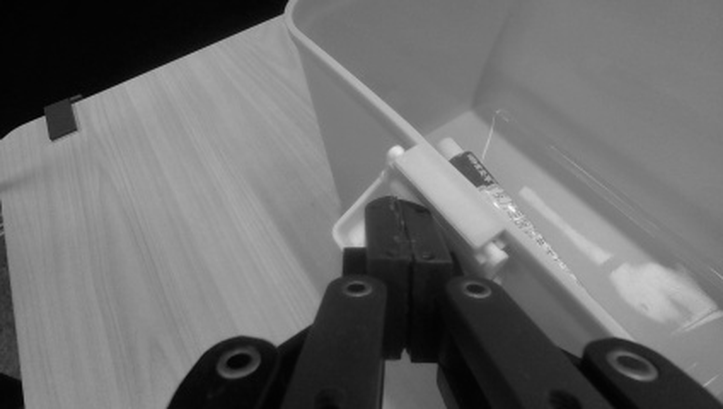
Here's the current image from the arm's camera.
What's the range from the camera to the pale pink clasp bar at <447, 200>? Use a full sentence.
The estimated depth of the pale pink clasp bar at <447, 200> from the camera is 3 in.

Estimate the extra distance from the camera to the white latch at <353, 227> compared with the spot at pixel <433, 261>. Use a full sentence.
Compared with the spot at pixel <433, 261>, the white latch at <353, 227> is farther from the lens by 1 in.

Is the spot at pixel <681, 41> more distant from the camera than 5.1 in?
yep

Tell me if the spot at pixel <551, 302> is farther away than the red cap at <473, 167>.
nope

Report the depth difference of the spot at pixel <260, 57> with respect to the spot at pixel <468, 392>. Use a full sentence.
Depth-wise, the spot at pixel <260, 57> exceeds the spot at pixel <468, 392> by 10 in.

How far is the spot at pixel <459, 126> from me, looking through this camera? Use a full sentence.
The spot at pixel <459, 126> is at a depth of 10 in.

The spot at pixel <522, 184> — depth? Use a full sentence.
Seen from the camera, the spot at pixel <522, 184> lies at a depth of 9 in.

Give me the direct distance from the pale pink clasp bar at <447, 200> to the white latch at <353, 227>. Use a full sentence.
Measured in 3D, the distance from the pale pink clasp bar at <447, 200> to the white latch at <353, 227> is 1 in.

